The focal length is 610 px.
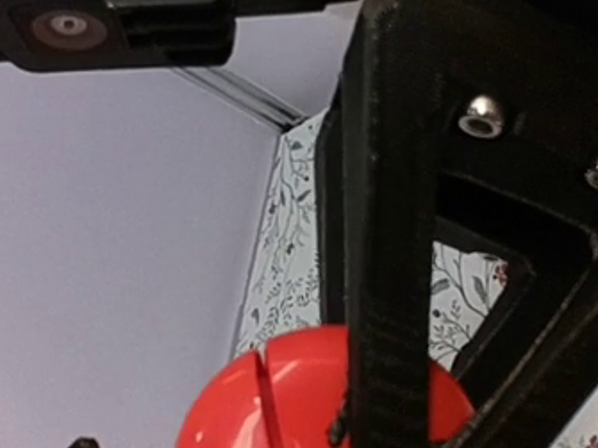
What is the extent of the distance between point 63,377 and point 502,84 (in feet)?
2.139

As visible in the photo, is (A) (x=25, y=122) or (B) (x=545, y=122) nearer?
(B) (x=545, y=122)

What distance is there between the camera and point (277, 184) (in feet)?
2.697

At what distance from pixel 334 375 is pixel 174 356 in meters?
0.667

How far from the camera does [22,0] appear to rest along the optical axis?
9.7 cm

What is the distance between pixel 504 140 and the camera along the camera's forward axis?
81 mm

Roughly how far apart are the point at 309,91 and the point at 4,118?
425 millimetres

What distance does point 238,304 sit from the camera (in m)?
0.796

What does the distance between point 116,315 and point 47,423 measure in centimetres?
15.4

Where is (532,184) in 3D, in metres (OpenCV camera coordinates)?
(0.035, -0.005, 0.087)

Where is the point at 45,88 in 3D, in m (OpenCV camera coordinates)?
(-0.318, -0.165, 0.703)

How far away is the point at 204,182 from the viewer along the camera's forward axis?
2.672ft

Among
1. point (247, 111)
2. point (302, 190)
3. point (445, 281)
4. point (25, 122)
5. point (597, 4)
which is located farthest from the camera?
point (247, 111)

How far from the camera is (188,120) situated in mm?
826

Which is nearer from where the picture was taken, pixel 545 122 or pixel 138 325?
pixel 545 122

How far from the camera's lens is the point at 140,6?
0.324ft

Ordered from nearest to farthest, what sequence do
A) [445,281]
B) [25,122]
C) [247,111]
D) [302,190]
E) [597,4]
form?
[597,4]
[445,281]
[25,122]
[302,190]
[247,111]

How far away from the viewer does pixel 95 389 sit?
0.648 m

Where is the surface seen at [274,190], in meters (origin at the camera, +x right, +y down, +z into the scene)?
(-0.034, -0.046, 0.828)

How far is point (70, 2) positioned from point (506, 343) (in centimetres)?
10.0

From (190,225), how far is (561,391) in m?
0.725

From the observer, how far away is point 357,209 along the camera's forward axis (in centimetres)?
8.1
